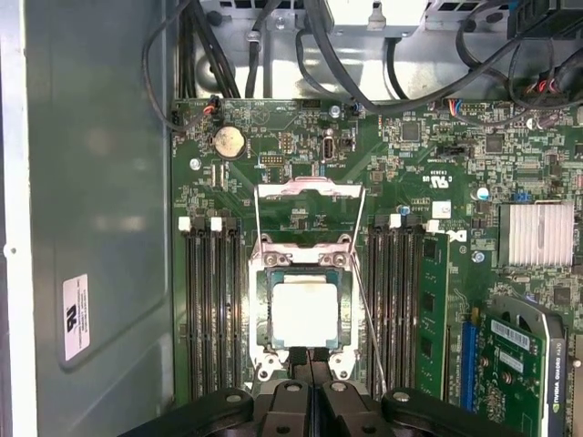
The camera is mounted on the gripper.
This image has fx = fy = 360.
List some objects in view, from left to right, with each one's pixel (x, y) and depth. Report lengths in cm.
1. black cable: [155, 105]; 20.7 cm
2. black cable: [181, 41]; 25.5 cm
3. black cable: [203, 28]; 24.5 cm
4. black cable: [254, 63]; 25.6 cm
5. black cable: [308, 77]; 24.7 cm
6. black cable: [322, 38]; 17.8 cm
7. metal CPU socket bracket: [341, 255]; 24.2 cm
8. black cable: [392, 43]; 24.8 cm
9. green computer motherboard: [422, 192]; 24.7 cm
10. black cable: [465, 56]; 23.0 cm
11. silver aluminum heatsink: [538, 234]; 24.0 cm

